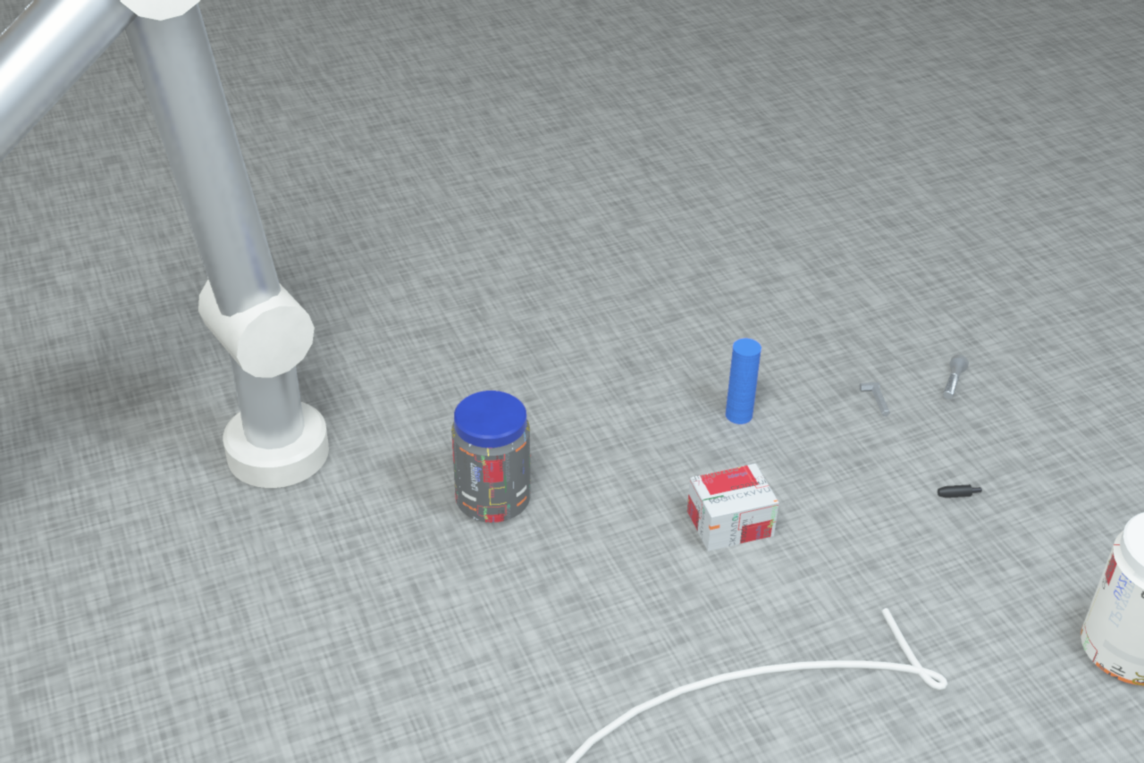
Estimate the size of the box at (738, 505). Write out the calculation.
Physical span ≈ 8.2 cm
Endpoints: (689, 516), (775, 497)
Span in pixels = √((775 - 689)² + (516 - 497)²) = 88 px
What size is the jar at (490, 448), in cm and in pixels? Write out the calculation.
Physical span ≈ 12.3 cm
Endpoints: (490, 390), (492, 522)
Span in pixels = √((492 - 490)² + (522 - 390)²) = 132 px
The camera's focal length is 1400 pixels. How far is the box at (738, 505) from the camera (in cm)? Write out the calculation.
Depth = focal length · physical span / span in pixels = 1400 · 8.2 / 88 = 130.5 cm
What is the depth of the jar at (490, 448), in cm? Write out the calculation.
Depth = focal length · physical span / span in pixels = 1400 · 12.3 / 132 = 130.5 cm
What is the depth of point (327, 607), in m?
1.234
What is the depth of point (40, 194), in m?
1.735
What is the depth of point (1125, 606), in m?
1.134
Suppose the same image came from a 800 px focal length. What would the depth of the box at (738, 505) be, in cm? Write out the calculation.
Depth = focal length · physical span / span in pixels = 800 · 8.2 / 88 = 74.5 cm
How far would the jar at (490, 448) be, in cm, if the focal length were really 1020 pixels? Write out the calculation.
Depth = focal length · physical span / span in pixels = 1020 · 12.3 / 132 = 95.0 cm
